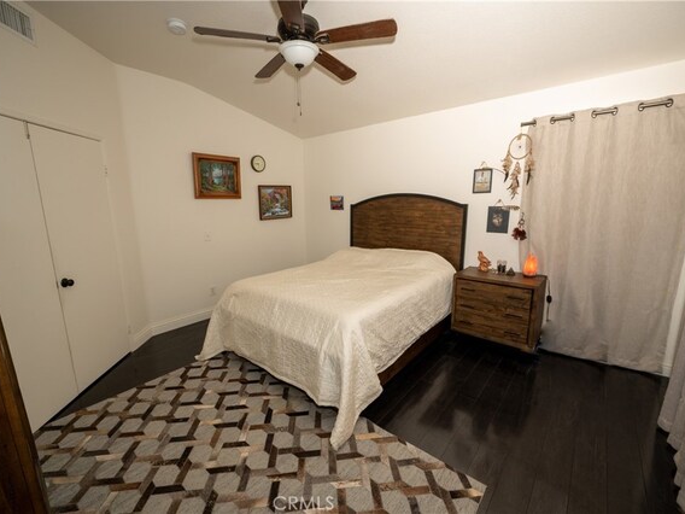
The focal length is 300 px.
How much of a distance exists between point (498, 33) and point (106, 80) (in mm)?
3331

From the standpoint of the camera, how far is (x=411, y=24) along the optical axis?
219 cm

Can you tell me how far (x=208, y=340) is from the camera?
9.13 ft

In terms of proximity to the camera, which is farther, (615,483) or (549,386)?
(549,386)

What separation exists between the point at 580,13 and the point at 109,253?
4.00 meters

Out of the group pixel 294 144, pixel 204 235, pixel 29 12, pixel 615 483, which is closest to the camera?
pixel 615 483

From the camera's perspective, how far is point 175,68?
2983mm

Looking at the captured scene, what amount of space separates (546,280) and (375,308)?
1.85 metres

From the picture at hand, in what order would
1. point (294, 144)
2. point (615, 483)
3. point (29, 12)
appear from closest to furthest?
point (615, 483) < point (29, 12) < point (294, 144)

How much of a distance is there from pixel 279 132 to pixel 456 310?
3421 mm

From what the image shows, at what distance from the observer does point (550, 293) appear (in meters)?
2.99

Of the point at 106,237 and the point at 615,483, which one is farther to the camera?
the point at 106,237

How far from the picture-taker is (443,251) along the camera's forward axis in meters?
3.57

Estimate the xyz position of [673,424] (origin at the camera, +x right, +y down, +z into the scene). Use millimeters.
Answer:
(1935, 983, 1865)

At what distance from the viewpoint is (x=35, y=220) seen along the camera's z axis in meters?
1.97

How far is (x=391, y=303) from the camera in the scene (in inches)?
90.7

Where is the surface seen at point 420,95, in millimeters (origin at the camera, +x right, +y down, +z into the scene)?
(787, -1656, 3149)

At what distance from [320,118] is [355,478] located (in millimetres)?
3818

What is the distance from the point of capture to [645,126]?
2.42 m

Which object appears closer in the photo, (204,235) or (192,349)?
(192,349)

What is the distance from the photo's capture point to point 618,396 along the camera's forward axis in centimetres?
235

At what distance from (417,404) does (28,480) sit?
2076 millimetres

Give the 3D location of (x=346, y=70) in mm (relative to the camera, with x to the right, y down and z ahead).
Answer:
(20, -1285, 2087)
